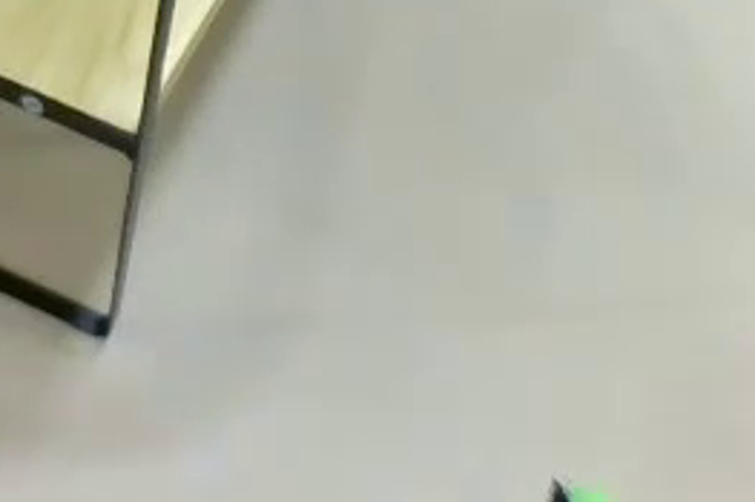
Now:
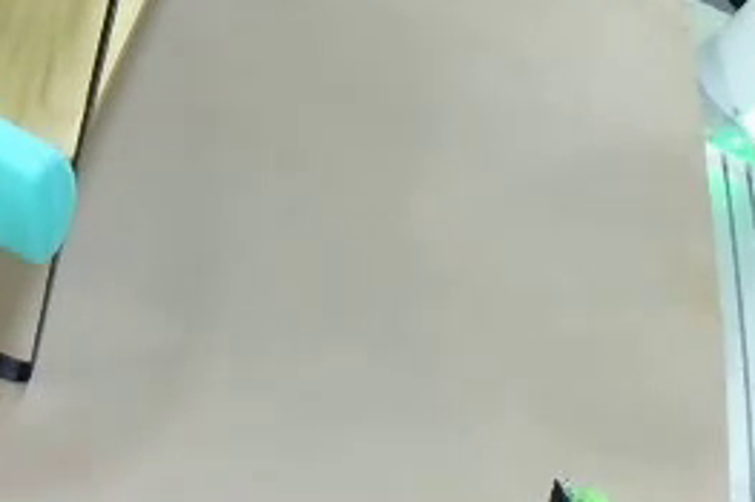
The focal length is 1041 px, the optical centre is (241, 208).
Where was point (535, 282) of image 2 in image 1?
[663, 276]
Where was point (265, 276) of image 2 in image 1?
[372, 245]
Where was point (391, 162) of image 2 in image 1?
[524, 130]
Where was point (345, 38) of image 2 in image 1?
out of view
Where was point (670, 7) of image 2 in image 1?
out of view
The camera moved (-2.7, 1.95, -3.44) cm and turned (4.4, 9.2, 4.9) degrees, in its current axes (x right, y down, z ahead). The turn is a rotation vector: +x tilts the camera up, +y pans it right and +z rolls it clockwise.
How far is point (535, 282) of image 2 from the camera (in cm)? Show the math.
Match in image 1: (663, 276)
Lens distortion: too large to triangulate
Depth: about 60.1 cm
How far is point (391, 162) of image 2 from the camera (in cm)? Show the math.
Match in image 1: (524, 130)
Lens distortion: too large to triangulate
Depth: about 62.7 cm
